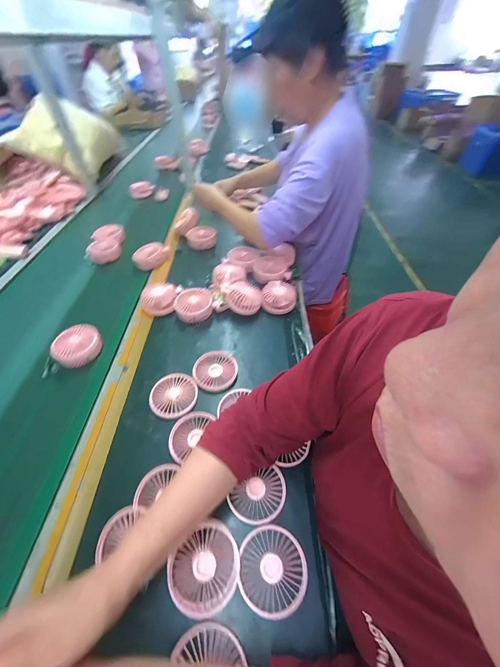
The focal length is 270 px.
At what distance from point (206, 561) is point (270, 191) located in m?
1.11

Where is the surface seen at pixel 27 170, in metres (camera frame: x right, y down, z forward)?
(-0.978, -0.714, 1.180)

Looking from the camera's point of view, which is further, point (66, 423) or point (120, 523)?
point (66, 423)

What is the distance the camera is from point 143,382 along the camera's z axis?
522 millimetres

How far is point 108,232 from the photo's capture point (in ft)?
2.75

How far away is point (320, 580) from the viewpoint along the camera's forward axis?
344 mm

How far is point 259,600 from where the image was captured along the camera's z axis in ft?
1.08

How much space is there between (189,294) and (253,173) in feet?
2.11

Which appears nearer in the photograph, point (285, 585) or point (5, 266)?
point (285, 585)

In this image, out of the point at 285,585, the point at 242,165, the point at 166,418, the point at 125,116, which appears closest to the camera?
the point at 285,585

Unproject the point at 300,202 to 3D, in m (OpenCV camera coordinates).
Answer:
(0.121, -0.315, 0.643)

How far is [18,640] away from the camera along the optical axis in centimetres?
19.3

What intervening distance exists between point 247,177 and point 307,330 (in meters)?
0.72

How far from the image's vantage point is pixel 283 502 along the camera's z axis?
0.40m

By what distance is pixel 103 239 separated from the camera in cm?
82.6

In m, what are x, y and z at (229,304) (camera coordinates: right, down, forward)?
(-0.048, -0.070, 0.637)

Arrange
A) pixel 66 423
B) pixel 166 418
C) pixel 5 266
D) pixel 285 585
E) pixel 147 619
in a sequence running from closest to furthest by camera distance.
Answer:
pixel 147 619 → pixel 285 585 → pixel 166 418 → pixel 66 423 → pixel 5 266

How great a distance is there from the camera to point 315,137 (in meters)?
0.66

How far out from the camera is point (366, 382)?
236mm

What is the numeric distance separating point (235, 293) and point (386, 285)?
173.5 cm

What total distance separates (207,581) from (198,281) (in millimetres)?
694

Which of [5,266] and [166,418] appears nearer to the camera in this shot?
[166,418]

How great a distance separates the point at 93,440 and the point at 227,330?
334 mm
